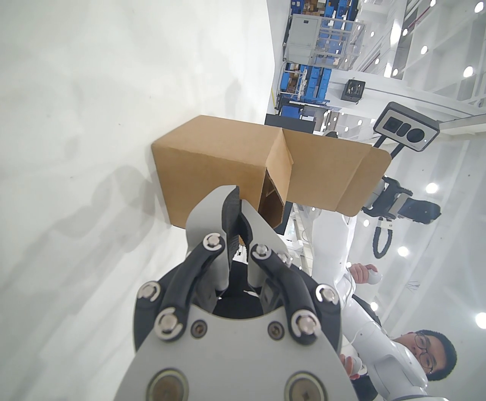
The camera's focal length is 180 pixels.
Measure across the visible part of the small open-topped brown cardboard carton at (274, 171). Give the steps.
Actual span ~ 19.2 cm
Opposite edges: (157, 171), (385, 171)
Apparent span = 385 - 157 = 228 px
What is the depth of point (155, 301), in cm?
6.8
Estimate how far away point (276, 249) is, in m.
0.089
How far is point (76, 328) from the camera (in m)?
0.100
